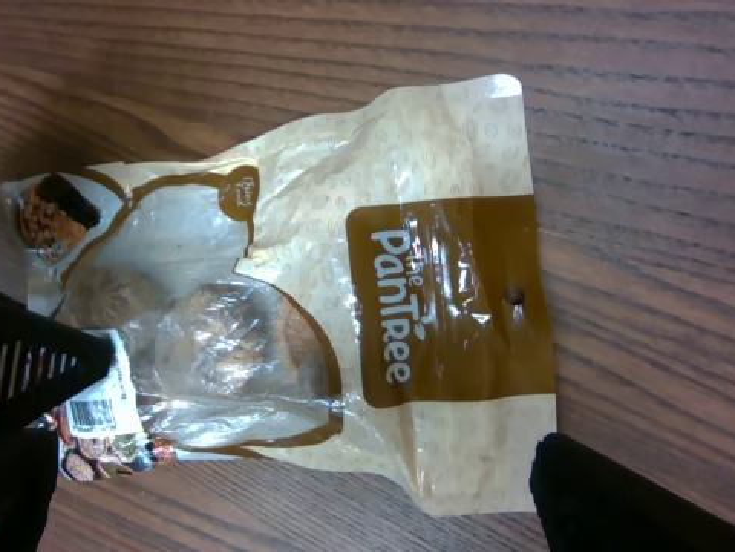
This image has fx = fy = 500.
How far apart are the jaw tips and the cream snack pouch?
Approximately 10.6 cm
